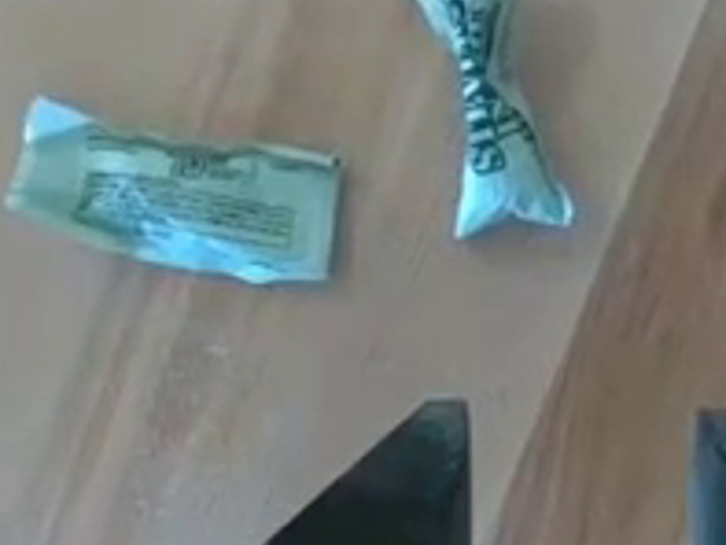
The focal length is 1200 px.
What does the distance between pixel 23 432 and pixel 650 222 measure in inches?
5.08

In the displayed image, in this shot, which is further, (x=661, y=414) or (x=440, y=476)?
(x=661, y=414)

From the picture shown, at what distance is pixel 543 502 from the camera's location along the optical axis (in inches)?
9.17

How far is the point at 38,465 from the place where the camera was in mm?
239

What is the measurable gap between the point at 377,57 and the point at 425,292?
48 mm

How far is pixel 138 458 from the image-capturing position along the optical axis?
238 millimetres

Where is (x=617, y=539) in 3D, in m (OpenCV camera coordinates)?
(0.050, 0.053, 0.232)

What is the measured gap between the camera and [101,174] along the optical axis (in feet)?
0.766

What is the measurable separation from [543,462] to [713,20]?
0.095m

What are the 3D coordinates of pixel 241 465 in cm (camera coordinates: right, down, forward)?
(-2.3, 3.8, 23.7)

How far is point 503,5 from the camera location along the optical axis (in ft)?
0.759

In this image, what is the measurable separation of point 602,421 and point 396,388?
4.1cm

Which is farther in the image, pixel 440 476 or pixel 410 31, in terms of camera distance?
pixel 410 31

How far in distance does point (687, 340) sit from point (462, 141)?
0.195 ft

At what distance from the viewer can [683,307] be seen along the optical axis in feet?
0.762

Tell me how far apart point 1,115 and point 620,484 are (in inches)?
5.56

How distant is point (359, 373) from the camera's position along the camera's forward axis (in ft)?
0.774

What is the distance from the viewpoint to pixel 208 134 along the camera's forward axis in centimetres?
23.9

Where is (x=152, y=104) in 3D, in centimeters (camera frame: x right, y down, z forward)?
(-4.0, -3.3, 24.0)

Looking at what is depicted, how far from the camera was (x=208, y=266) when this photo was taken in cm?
23.5
